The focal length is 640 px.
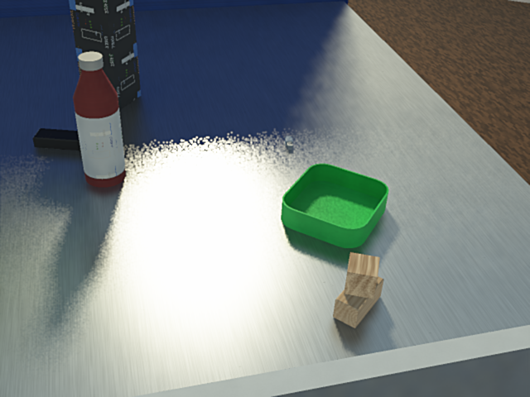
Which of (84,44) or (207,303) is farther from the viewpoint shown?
(84,44)

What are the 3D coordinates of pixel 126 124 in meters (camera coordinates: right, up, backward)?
(-0.229, 0.123, -1.056)

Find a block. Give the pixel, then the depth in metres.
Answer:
(362, 275), 0.693 metres

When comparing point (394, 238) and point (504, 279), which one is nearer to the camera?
point (504, 279)

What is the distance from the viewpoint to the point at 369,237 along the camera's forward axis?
842 millimetres

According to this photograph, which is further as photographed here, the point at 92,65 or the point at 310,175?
the point at 310,175

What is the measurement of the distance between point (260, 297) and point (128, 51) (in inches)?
20.98

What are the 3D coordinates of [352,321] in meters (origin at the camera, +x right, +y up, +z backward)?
(0.097, -0.136, -0.708)

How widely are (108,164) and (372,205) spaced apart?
14.66 inches

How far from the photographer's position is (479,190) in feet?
3.085

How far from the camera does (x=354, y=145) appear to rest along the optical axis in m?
1.031

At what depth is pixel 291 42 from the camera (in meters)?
1.363

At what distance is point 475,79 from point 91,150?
2187mm

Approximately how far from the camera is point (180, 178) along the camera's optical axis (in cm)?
93.6

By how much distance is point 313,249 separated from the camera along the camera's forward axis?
0.818m

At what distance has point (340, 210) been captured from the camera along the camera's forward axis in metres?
0.883

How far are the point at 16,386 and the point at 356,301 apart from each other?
36.1 centimetres

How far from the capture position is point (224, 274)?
30.49 inches
